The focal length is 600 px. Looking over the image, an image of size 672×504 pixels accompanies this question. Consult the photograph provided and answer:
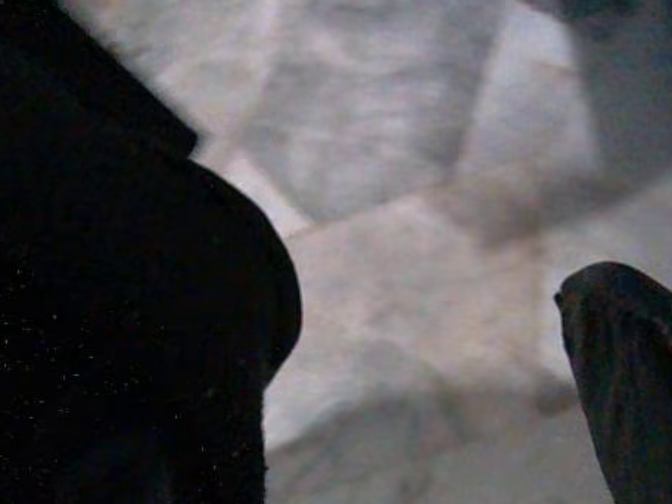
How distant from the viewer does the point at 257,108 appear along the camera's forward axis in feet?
2.826

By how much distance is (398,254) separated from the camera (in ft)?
2.394

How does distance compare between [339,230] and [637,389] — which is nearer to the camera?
[637,389]

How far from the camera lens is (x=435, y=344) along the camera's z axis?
2.221 feet

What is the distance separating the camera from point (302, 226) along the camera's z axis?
769 mm

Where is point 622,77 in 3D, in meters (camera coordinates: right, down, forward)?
(0.397, -0.242, 0.816)

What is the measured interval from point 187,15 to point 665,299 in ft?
3.249

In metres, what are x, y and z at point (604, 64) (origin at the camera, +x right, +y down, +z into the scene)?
(0.376, -0.262, 0.825)

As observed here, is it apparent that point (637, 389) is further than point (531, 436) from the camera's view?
No

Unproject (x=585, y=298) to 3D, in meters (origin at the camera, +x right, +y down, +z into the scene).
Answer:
(0.037, 0.007, 0.088)

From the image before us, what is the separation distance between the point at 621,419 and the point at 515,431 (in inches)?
23.73

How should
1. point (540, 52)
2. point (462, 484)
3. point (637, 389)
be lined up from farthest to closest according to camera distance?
point (540, 52) > point (462, 484) > point (637, 389)

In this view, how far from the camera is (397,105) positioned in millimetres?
830

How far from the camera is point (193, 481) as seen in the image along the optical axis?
0.276 ft

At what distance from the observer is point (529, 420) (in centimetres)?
63.4

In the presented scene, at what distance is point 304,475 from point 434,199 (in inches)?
14.37

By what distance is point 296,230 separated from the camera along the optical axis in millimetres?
768

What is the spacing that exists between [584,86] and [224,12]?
0.548m

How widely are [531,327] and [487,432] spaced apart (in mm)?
128

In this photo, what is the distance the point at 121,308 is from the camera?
8.5 centimetres

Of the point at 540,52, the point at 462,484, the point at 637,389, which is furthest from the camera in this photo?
the point at 540,52

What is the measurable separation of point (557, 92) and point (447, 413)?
467 mm
